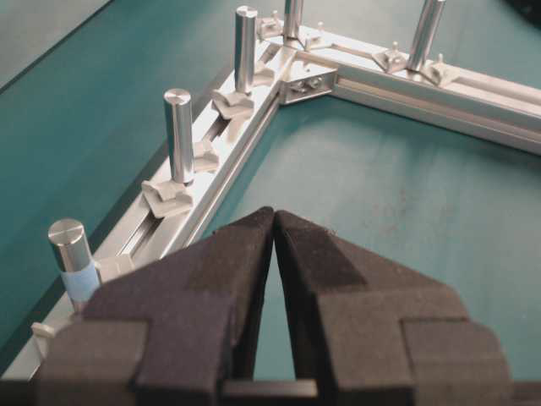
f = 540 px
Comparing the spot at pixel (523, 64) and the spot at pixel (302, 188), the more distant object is the spot at pixel (523, 64).
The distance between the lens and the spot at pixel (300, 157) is 333 millimetres.
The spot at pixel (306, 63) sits 370 millimetres from the camera.
